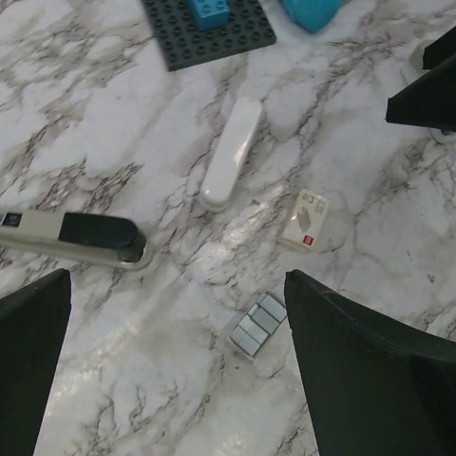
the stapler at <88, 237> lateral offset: left: 0.08 metres
